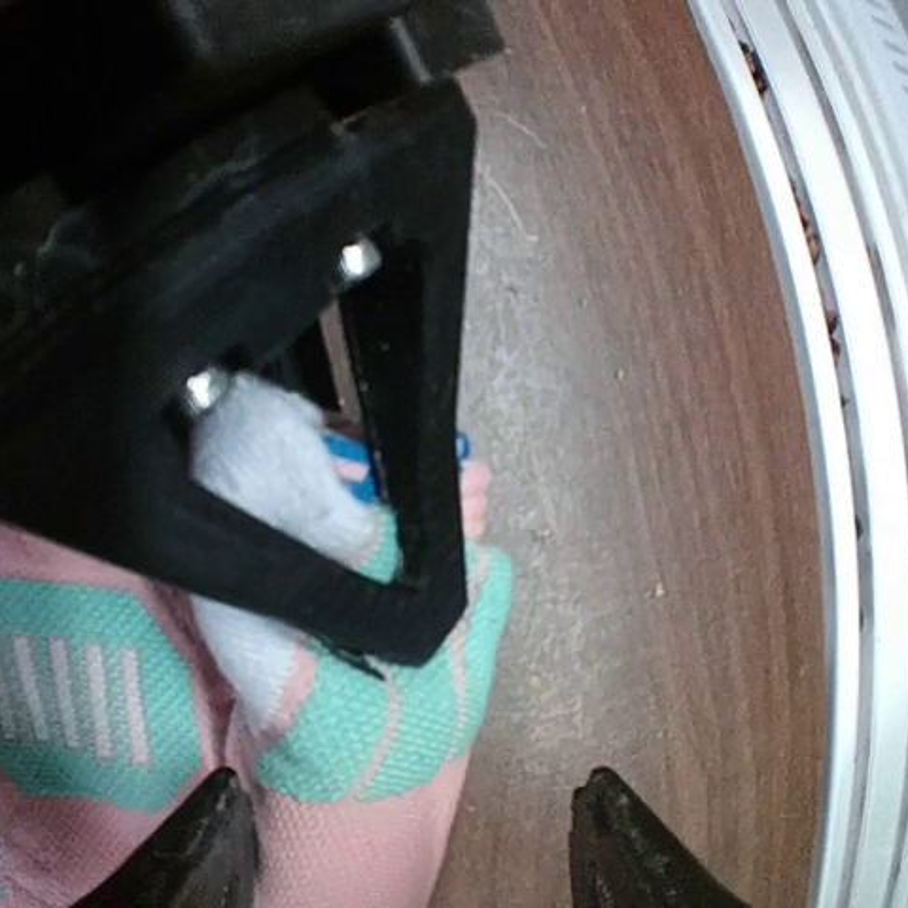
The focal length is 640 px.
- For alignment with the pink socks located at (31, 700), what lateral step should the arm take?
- 66 millimetres left
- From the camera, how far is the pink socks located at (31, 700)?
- about 92 millimetres
